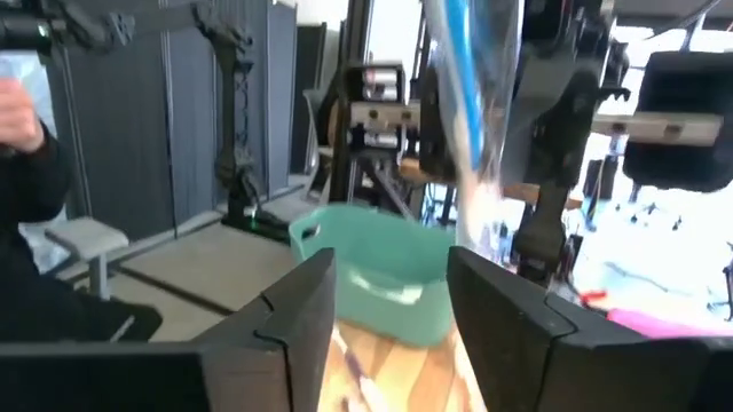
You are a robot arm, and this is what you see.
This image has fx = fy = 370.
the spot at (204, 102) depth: 2.60 m.
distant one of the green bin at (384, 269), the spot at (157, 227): The spot at (157, 227).
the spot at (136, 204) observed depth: 2.32 m.
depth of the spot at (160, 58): 2.23 m.
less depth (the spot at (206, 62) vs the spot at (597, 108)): The spot at (597, 108).
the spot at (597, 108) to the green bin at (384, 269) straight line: 0.55 m.
